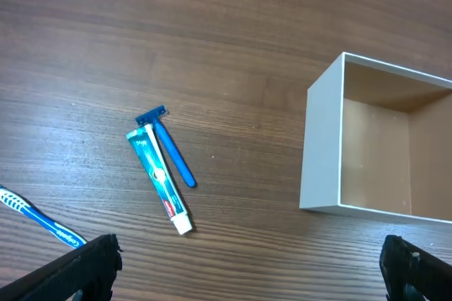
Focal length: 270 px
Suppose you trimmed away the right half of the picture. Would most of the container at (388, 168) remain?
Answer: No.
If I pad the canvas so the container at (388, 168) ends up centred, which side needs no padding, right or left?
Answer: Left.
